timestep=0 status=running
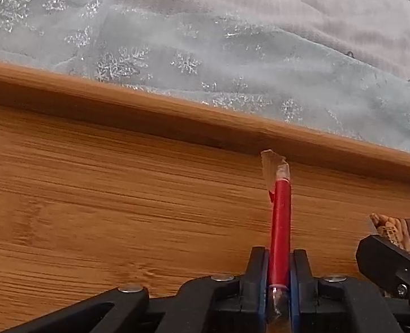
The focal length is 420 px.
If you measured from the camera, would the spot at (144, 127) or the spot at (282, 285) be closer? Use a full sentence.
Of the two, the spot at (144, 127) and the spot at (282, 285), the one nearest the camera is the spot at (282, 285).

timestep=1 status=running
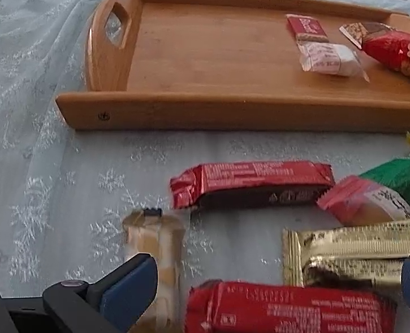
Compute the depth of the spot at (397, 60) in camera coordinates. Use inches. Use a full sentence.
From the lens, the spot at (397, 60) is about 13.5 inches away.

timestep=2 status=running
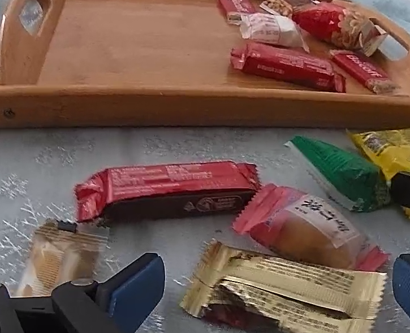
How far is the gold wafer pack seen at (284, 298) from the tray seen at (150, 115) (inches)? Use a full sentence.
The gold wafer pack seen at (284, 298) and the tray seen at (150, 115) sit about 5.5 inches from each other.

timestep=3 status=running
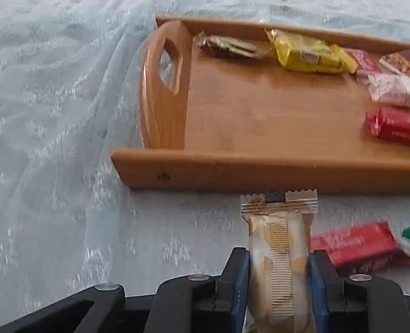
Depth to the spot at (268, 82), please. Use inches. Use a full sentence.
The depth at the spot at (268, 82) is 14.1 inches.

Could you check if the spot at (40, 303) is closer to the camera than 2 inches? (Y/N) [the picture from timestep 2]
N

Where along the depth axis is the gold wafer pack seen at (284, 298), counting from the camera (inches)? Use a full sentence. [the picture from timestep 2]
The distance between the camera and the gold wafer pack seen at (284, 298) comes out to 5.4 inches.

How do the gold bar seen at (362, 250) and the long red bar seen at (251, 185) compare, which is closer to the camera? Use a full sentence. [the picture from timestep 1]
Weighing the gold bar seen at (362, 250) against the long red bar seen at (251, 185) for camera distance, the nearer is the gold bar.

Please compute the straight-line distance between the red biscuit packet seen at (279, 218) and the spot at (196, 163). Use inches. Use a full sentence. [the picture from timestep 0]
The actual distance between the red biscuit packet seen at (279, 218) and the spot at (196, 163) is close to 2.2 inches.

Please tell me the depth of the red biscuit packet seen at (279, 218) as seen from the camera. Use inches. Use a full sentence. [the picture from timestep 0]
The distance between the camera and the red biscuit packet seen at (279, 218) comes out to 5.7 inches.

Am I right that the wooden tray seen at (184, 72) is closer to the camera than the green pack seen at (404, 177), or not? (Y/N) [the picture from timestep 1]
N

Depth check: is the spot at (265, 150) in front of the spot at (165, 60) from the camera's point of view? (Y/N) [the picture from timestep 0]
Y

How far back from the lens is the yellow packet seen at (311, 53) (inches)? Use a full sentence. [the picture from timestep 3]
The camera is separated from the yellow packet seen at (311, 53) by 14.8 inches.

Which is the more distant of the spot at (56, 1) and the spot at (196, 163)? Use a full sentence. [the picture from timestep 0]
Seen from the camera, of the spot at (56, 1) and the spot at (196, 163) the further one is the spot at (56, 1).

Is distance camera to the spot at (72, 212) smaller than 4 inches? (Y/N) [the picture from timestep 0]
N

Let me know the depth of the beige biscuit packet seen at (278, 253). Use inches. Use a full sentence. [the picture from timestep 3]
The image puts the beige biscuit packet seen at (278, 253) at a depth of 5.6 inches.

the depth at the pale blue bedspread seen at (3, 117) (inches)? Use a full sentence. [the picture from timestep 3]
The pale blue bedspread seen at (3, 117) lies at roughly 11.7 inches from the camera.

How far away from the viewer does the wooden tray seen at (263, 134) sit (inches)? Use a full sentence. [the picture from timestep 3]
The image puts the wooden tray seen at (263, 134) at a depth of 11.7 inches.

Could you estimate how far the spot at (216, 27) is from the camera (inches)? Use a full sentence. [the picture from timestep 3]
The spot at (216, 27) lies at roughly 16.9 inches from the camera.

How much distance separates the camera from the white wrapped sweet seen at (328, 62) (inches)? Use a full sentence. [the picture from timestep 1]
The z-distance from the camera to the white wrapped sweet seen at (328, 62) is 12.8 inches.

